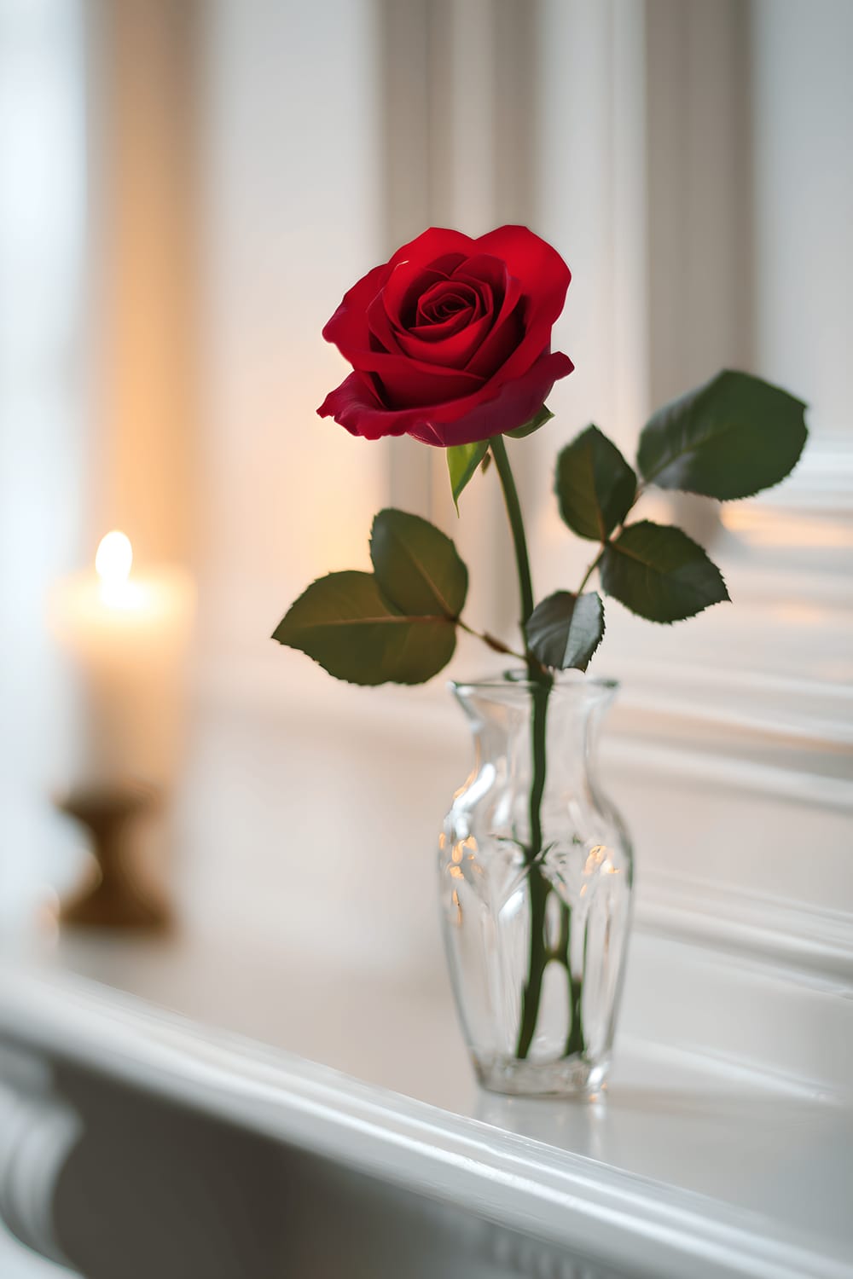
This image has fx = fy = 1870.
Query: Tell me how far into the scene the brass candle holder near column 114, row 859 sits, measured from the camera.
Result: 95.9 cm
Query: Tell me how far into the scene the rose stem near column 536, row 757 sits, measured from the camera.
Result: 65.3 cm
Query: Tell me how far into the scene the red rose near column 450, row 339 sits, measured from the camera.
Result: 58.4 cm
Query: Tell me how far into the scene the clear glass vase near column 535, row 887 sits, measured from the camera.
Result: 65.3 cm
